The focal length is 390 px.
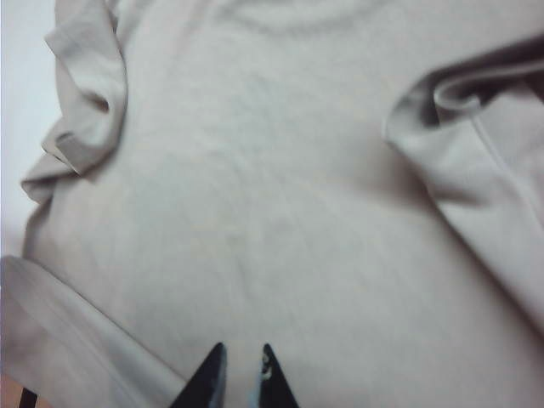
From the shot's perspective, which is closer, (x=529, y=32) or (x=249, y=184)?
(x=529, y=32)

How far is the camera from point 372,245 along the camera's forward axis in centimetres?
20.1

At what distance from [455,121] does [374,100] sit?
0.05 m

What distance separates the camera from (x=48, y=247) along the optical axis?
407 millimetres

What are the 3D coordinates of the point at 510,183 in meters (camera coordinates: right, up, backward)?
(0.101, 0.008, -0.168)

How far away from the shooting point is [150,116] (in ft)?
1.06

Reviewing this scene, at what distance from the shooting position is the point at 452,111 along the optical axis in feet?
0.55

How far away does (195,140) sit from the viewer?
0.29 m

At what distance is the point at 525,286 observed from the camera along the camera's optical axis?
16.0cm

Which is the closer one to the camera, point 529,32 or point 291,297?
point 529,32

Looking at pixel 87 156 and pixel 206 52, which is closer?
pixel 206 52

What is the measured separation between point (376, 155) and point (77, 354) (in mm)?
313

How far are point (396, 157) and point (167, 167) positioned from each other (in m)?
0.18

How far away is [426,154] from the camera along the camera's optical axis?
0.17 metres

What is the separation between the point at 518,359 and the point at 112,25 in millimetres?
393

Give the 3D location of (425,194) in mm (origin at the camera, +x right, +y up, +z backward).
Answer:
(73, 4, -190)

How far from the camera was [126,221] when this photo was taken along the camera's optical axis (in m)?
0.33

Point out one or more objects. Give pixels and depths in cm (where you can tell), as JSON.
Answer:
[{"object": "hem band", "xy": [51, 323]}, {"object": "T-shirt", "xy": [297, 213], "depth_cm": 22.9}]
